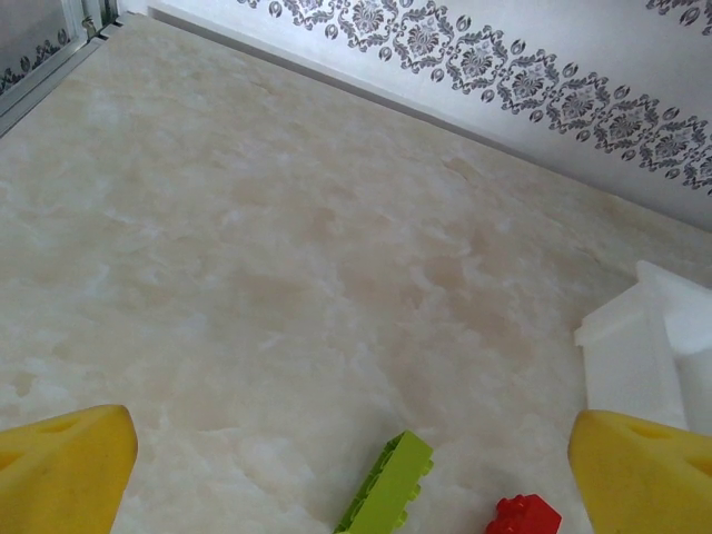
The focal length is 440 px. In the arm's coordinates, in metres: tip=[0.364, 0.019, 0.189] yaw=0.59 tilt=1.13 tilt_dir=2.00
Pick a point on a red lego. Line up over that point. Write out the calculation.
Red lego: pixel (523, 517)
Going straight down, the gripper lands at: (241, 527)
Gap right in the picture ≈ 0.149 m
Gap up in the picture ≈ 0.007 m
Picture right, in the arm's axes = (cos(yaw), sin(yaw)) = (cos(0.59), sin(0.59)) = (0.831, 0.556)
Picture up, in the arm's axes = (-sin(yaw), cos(yaw)) = (-0.556, 0.831)
Move = gap right * picture right + gap up * picture up = 0.149 * (0.831, 0.556) + 0.007 * (-0.556, 0.831) = (0.120, 0.089) m
New position = tip + move = (0.364, 0.019) + (0.120, 0.089) = (0.484, 0.108) m
Length of the move = sqrt(0.120^2 + 0.089^2) = 0.149 m
Already lined up (within 0.02 m)? 0.149 >= 0.02, so no
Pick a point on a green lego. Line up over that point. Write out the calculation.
Green lego: pixel (384, 490)
Going straight down, the gripper lands at: (241, 527)
Gap right in the picture ≈ 0.067 m
Gap up in the picture ≈ 0.017 m
Picture right, in the arm's axes = (cos(yaw), sin(yaw)) = (cos(0.59), sin(0.59)) = (0.831, 0.556)
Picture up, in the arm's axes = (-sin(yaw), cos(yaw)) = (-0.556, 0.831)
Move = gap right * picture right + gap up * picture up = 0.067 * (0.831, 0.556) + 0.017 * (-0.556, 0.831) = (0.046, 0.051) m
New position = tip + move = (0.364, 0.019) + (0.046, 0.051) = (0.410, 0.070) m
Length of the move = sqrt(0.046^2 + 0.051^2) = 0.069 m
Already lined up (within 0.02 m)? 0.069 >= 0.02, so no
